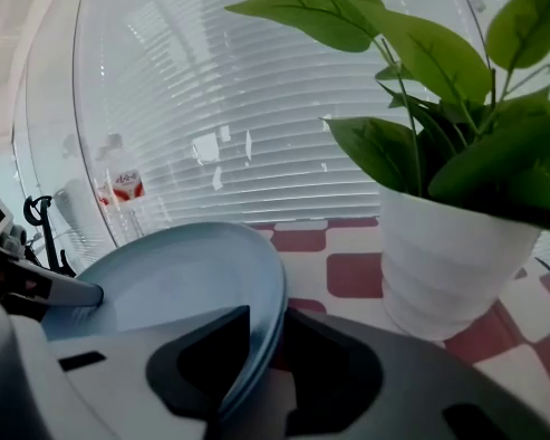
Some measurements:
Determine whether the spot at pixel column 144, row 268 or the spot at pixel column 399, row 298 is closer to the camera.
The closer one is the spot at pixel column 399, row 298.
Check if the spot at pixel column 245, row 269 is closer to camera than the spot at pixel column 289, row 80. (yes/no)
yes
What's the difference between how far the spot at pixel column 146, row 217 is and how far the spot at pixel column 398, row 326 is from the camera? Give it in cm.
Depth difference is 17.2 cm.
Estimate the distance that separates the spot at pixel column 398, row 326 and the spot at pixel column 144, row 268. Give it in cm.
Around 25.6 cm.
From the camera, how far is the spot at pixel column 238, row 288? Give it in cm.
I'd say 13.8 cm.
